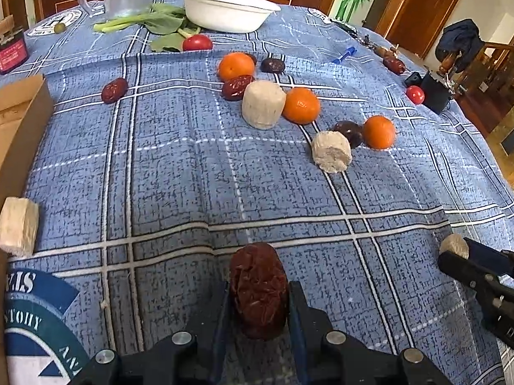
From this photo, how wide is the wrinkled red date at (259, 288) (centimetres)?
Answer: 2.5
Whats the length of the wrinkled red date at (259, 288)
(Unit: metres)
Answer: 0.045
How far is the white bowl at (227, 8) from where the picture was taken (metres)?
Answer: 0.241
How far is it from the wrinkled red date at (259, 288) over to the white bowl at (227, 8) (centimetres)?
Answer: 32.8
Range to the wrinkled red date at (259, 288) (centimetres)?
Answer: 10.7
